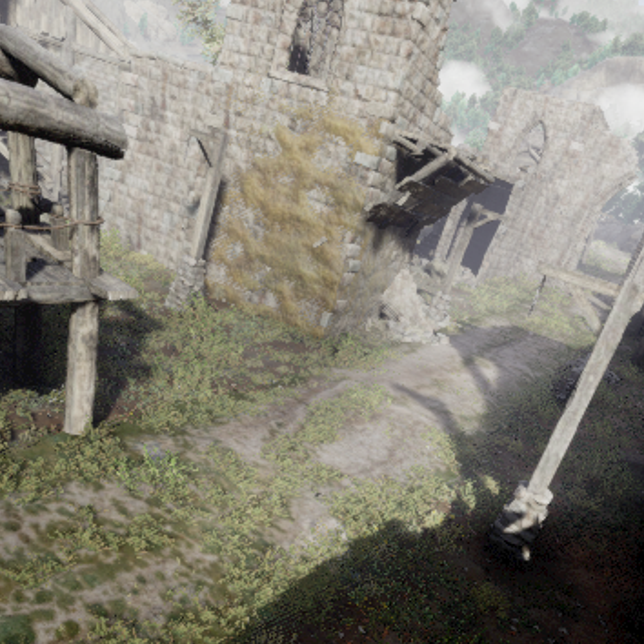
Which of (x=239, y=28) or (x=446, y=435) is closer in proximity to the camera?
(x=446, y=435)

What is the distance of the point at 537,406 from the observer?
16993 millimetres

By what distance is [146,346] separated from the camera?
15084 millimetres

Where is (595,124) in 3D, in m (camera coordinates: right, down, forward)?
(16.18, -11.37, 36.15)

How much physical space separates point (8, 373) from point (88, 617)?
698cm

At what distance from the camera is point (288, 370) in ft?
49.1

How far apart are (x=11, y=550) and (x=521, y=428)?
12.6 metres

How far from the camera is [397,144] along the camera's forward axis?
17.9 m

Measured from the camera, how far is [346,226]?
17.6 metres

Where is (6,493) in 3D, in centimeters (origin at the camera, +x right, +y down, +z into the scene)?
(-419, 230, 753)

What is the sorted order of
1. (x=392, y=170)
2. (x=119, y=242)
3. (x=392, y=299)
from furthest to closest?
(x=119, y=242) > (x=392, y=299) > (x=392, y=170)

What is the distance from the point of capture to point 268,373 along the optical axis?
14.7 metres

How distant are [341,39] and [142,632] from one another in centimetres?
1601

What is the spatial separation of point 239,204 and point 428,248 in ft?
82.5

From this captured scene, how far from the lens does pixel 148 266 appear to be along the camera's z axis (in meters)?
21.7

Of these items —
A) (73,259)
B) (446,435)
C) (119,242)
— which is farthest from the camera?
(119,242)

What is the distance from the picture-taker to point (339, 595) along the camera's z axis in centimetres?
745

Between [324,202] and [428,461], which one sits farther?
[324,202]

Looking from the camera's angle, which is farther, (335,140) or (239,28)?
(239,28)

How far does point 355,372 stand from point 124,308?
721 centimetres

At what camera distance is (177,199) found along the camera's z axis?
21995 mm

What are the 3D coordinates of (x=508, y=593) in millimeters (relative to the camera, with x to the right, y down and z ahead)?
(2896, 4221, 8483)

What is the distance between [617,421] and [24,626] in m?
17.7
